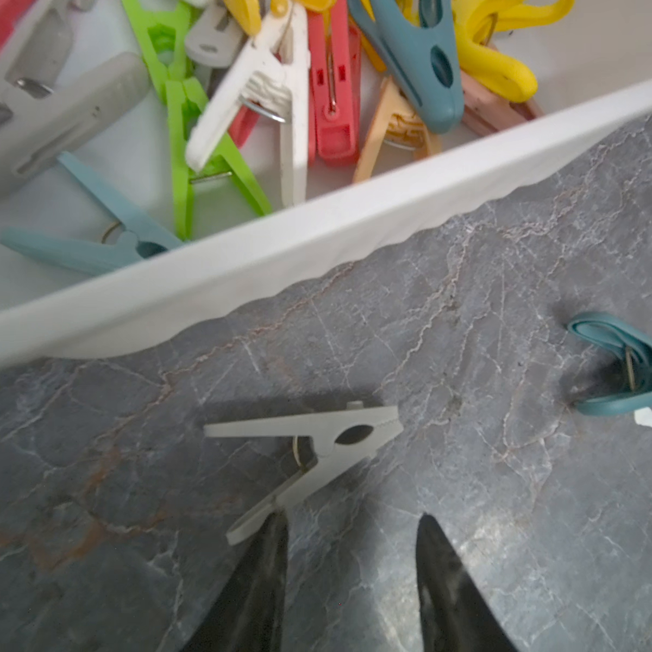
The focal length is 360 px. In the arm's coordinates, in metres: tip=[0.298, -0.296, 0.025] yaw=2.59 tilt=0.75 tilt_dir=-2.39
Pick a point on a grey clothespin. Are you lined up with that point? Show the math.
Grey clothespin: pixel (23, 120)
Spot straight below the gripper: (337, 514)
Gap right in the picture ≈ -0.089 m
Gap up in the picture ≈ 0.099 m
Picture right, in the arm's axes = (cos(yaw), sin(yaw)) = (cos(2.59), sin(2.59)) = (-0.852, 0.524)
Picture up, in the arm's axes = (-sin(yaw), cos(yaw)) = (-0.524, -0.852)
Move = gap right × picture right + gap up × picture up = -0.089 × (-0.852, 0.524) + 0.099 × (-0.524, -0.852) = (0.024, -0.131) m
Target = tip + move = (0.298, -0.296) + (0.024, -0.131) = (0.322, -0.427) m
Distance to move = √(0.024² + (-0.131)²) = 0.133 m
Lined up (within 0.02 m)? 0.133 ≥ 0.02, so no
